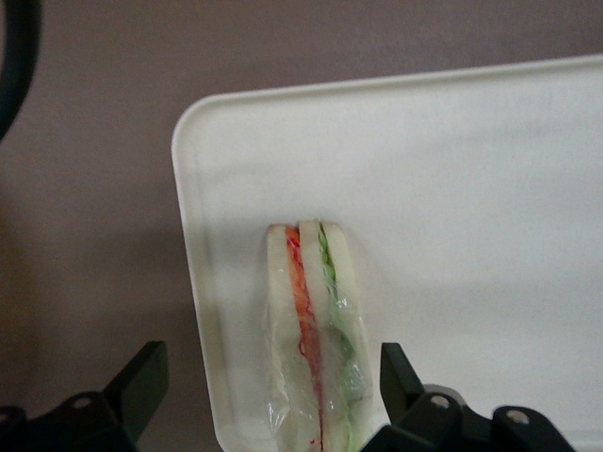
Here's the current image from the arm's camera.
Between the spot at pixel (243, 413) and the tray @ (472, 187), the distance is 23 centimeters.
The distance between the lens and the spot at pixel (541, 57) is 21 centimeters.
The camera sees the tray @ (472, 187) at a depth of 23 centimeters.
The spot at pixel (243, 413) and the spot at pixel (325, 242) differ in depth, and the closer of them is the spot at pixel (325, 242).
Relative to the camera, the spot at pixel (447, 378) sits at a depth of 26 centimeters.
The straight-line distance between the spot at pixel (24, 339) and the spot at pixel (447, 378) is 32 centimeters.
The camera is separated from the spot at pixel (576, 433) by 26 centimeters.
